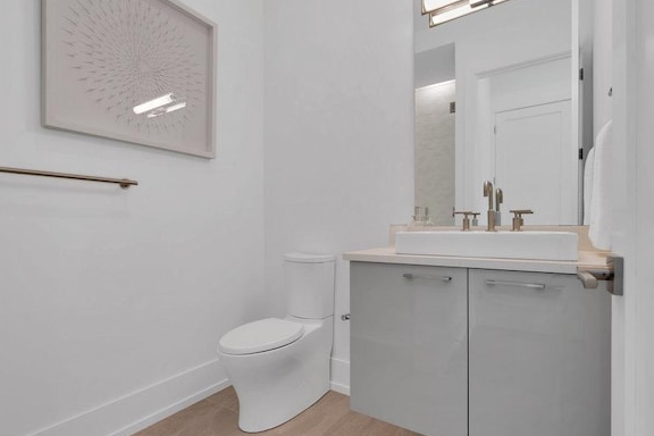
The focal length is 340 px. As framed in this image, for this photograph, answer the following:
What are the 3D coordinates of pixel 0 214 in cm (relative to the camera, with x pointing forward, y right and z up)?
(125, -119, 1)

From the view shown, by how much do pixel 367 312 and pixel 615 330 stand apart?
833 millimetres

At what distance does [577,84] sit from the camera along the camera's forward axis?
141 centimetres

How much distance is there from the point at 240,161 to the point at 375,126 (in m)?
0.89

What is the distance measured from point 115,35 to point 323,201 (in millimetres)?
1291

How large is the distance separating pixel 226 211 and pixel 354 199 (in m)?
0.79

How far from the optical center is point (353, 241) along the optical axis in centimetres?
195

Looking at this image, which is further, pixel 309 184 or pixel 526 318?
pixel 309 184

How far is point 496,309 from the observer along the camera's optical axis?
3.58 ft

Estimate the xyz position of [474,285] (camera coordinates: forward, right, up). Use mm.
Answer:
(1135, 498, -228)

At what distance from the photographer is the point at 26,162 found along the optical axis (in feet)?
4.31

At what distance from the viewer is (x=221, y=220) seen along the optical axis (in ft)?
6.75

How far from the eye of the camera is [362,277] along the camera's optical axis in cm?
138

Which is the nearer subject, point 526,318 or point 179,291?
point 526,318

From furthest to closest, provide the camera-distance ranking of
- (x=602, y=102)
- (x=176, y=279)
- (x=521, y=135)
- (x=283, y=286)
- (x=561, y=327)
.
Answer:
1. (x=283, y=286)
2. (x=176, y=279)
3. (x=521, y=135)
4. (x=602, y=102)
5. (x=561, y=327)

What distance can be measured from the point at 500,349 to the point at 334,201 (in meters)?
1.19

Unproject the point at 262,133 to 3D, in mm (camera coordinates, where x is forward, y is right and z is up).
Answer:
(2334, -438, 580)

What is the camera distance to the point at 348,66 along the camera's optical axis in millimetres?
1988

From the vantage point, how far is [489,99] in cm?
160

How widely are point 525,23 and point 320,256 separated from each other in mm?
1530

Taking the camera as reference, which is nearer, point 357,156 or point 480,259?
point 480,259

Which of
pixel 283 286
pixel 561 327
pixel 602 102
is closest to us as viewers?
pixel 561 327

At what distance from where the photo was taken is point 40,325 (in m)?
1.34
